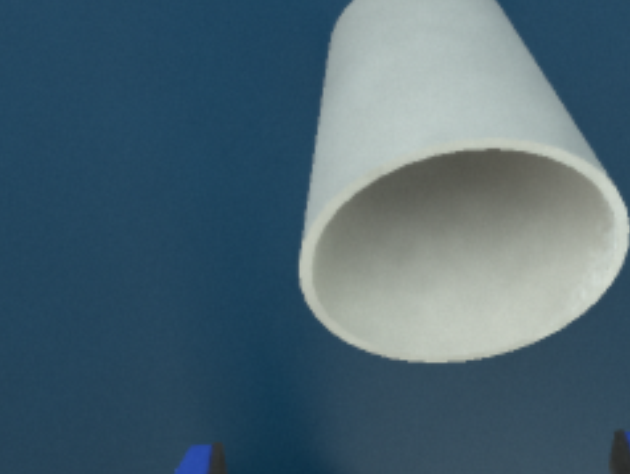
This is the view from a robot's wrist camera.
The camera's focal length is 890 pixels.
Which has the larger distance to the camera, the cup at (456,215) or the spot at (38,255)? spot at (38,255)
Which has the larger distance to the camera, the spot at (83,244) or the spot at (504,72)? spot at (83,244)
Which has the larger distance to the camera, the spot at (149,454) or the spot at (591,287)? spot at (149,454)
